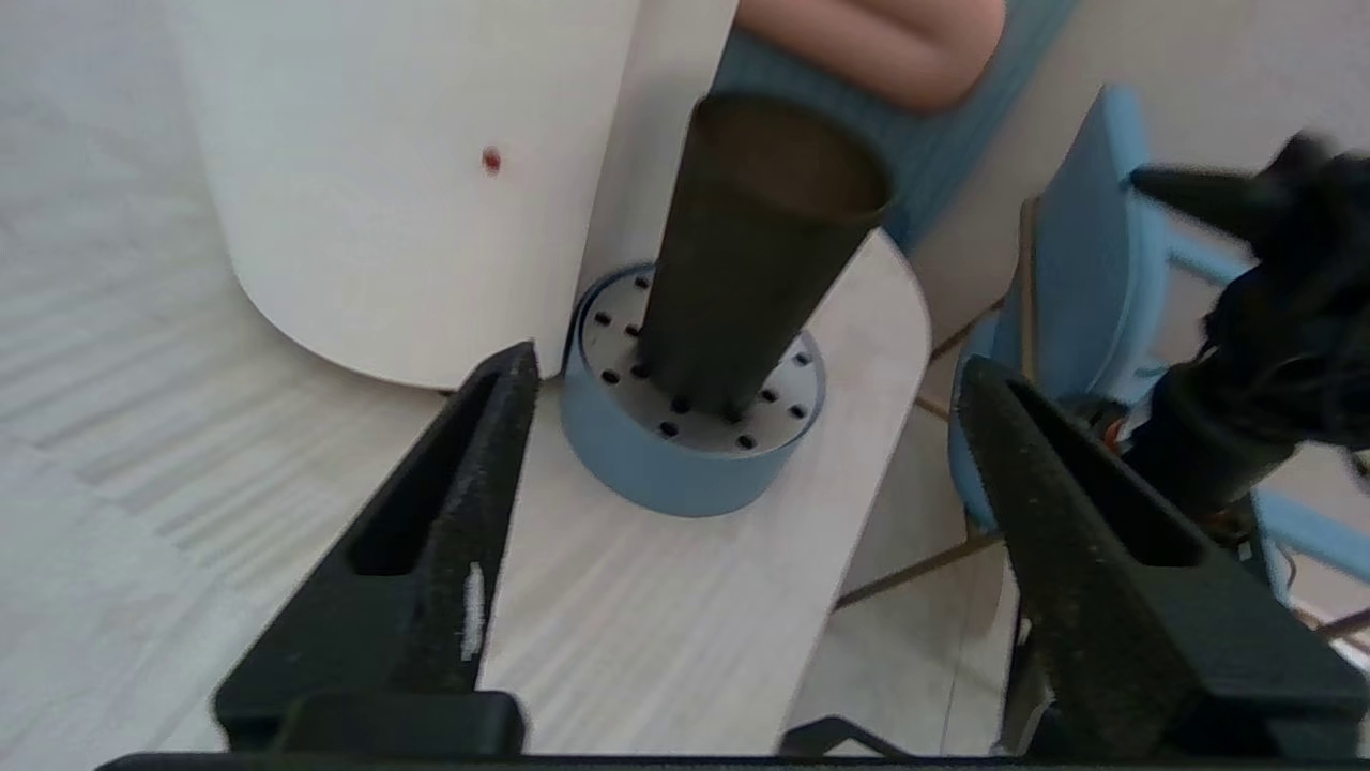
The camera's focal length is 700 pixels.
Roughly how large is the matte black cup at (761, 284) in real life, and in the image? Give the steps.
Actual span ≈ 13.0 cm
Edges: (731, 417), (802, 106)
Apparent span = sqrt((802 - 731)^2 + (417 - 106)^2) = 319 px
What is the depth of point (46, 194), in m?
0.352
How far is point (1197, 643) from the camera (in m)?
0.070
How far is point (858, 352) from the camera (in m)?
0.445
